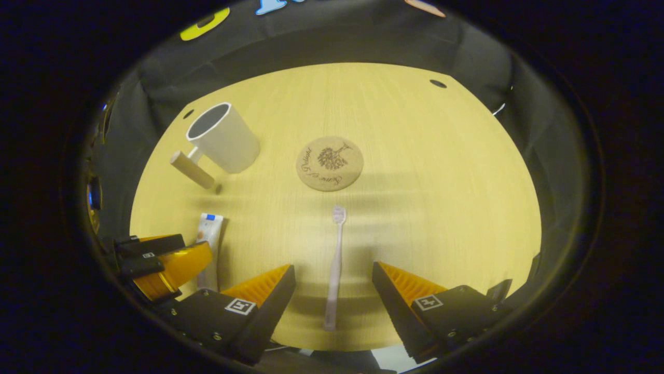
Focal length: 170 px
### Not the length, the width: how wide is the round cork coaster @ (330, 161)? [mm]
96 millimetres

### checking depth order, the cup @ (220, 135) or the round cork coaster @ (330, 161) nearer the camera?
The cup

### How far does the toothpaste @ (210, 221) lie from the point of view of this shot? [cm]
20 centimetres

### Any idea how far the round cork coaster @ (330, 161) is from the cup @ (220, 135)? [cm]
16 centimetres

